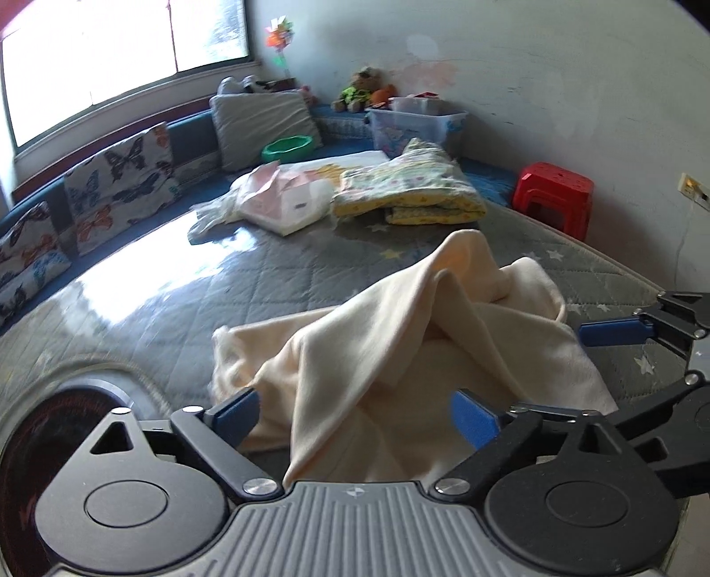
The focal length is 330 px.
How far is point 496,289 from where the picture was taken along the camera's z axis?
0.247 meters

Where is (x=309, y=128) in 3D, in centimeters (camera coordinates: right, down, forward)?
(-26.7, -104.1, 166.6)

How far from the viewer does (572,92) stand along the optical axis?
2.917ft

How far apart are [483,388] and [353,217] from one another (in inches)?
11.05

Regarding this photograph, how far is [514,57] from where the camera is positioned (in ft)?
3.152

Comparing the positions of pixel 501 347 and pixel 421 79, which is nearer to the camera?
pixel 501 347

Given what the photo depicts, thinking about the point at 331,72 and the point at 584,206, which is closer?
the point at 584,206

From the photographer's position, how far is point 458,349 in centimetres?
20.5

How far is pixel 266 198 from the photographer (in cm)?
35.8

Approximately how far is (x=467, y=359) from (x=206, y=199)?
1.457 meters

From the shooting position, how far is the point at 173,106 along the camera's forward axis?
1740mm

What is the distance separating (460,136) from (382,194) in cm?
127.0

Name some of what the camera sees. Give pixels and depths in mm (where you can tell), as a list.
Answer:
- grey quilted table cover (266, 284): 314 mm
- crumpled cream garment (399, 337): 180 mm
- round dark hob (45, 421)

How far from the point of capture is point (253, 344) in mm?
230

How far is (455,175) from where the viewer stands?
405mm

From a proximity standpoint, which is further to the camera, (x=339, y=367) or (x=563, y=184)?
(x=563, y=184)

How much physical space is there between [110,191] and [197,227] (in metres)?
1.297

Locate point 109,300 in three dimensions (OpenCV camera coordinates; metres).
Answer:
(-0.297, -0.013, 0.315)
